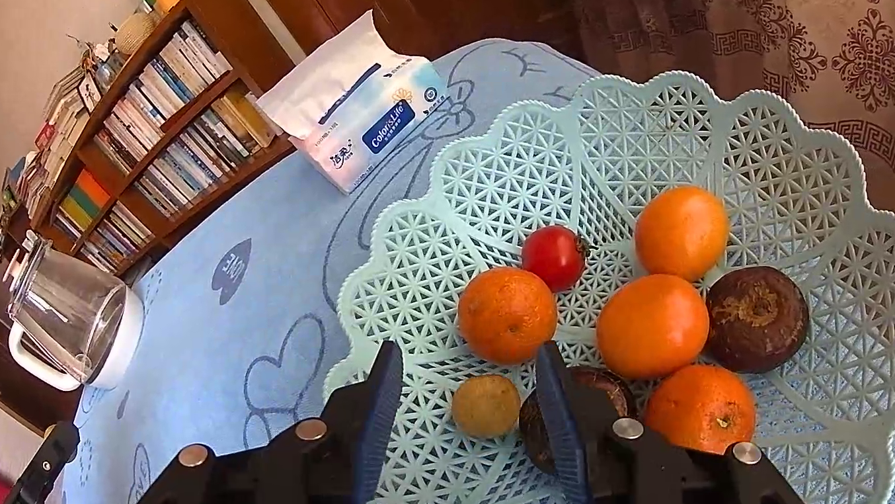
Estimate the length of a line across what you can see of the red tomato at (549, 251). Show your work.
Actual size ≈ 2.8 cm
Opposite edges: (529, 235), (580, 275)
Apparent size = sqrt((580 - 529)^2 + (275 - 235)^2) = 65 px
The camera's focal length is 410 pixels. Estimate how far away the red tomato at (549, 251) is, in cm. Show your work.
Depth = focal length * actual size / apparent size = 410 * 2.8 / 65 = 17.7 cm
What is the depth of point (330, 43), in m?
0.290
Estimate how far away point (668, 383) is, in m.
0.112
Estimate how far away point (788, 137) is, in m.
0.121
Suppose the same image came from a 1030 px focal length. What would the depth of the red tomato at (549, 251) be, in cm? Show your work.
Depth = focal length * actual size / apparent size = 1030 * 2.8 / 65 = 44.4 cm
